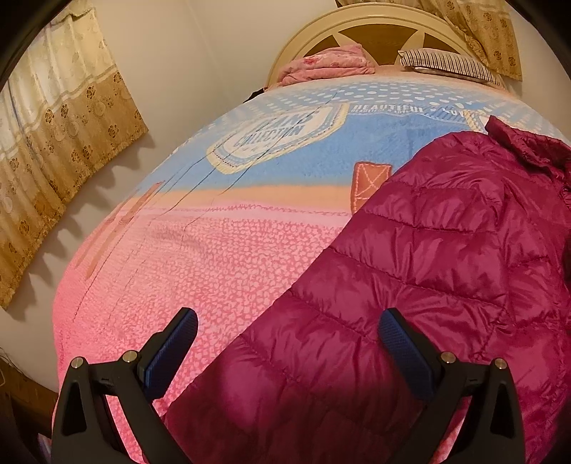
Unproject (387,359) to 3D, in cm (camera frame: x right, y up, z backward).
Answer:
(5.3, -6.0, -9.8)

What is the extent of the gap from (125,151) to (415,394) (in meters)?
1.609

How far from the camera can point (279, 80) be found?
1.054 metres

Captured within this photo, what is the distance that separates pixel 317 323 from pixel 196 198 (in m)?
0.273

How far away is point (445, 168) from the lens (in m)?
0.156

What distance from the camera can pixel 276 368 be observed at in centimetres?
11.5

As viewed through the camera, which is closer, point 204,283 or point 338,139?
point 204,283

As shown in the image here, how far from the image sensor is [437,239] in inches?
4.77

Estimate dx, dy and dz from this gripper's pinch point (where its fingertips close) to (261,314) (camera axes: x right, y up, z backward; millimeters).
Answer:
(-17, -12, -13)

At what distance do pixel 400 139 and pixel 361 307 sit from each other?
27.5 cm

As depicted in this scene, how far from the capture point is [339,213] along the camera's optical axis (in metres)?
0.205

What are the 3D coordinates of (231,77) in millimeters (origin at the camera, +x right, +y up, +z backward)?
(-503, 1517, -1510)

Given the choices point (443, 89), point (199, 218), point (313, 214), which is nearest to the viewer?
point (313, 214)

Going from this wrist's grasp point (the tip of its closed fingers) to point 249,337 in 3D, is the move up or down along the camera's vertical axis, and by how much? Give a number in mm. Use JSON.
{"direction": "down", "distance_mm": 24}

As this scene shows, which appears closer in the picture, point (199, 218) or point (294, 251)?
point (294, 251)

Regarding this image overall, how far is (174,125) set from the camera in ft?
4.354

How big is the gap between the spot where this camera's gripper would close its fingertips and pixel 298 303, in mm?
13

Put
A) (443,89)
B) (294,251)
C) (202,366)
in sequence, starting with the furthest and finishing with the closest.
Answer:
(443,89)
(294,251)
(202,366)

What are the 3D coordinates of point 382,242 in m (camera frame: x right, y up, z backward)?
(0.066, 0.002, -0.145)

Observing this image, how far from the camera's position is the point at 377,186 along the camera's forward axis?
8.50 inches

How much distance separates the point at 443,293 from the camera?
0.103m

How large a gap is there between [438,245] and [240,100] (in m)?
2.129

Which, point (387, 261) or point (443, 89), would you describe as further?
point (443, 89)

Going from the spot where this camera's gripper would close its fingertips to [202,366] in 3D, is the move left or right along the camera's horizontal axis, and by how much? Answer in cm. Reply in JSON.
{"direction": "left", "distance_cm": 6.3}

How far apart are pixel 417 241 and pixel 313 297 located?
0.080m

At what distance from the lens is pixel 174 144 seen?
4.523 ft

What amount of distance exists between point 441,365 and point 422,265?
0.075 metres
